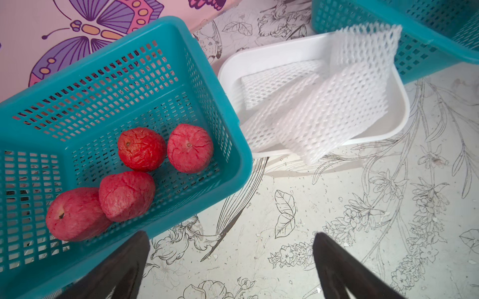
need to line the fingers up with the white plastic tub located at (x=250, y=61), which way, left or right? Answer: right
What is the remaining forward travel for the fingers to reach the bare round red apple located at (x=77, y=220), in cm? Answer: 9.6 cm
In the image from the wrist camera, what shift lines the gripper up on the teal plastic basket located at (x=145, y=82), in cm? Answer: 15.4 cm to the left and 4.8 cm up
Need the vertical delta between the gripper's pointing axis and the white plastic tub located at (x=250, y=61) in end-effector coordinates. [cm] Answer: 8.1 cm up
Say whether the arm needs to shift left or right to align with the bare round red apple located at (x=77, y=220). Answer: left
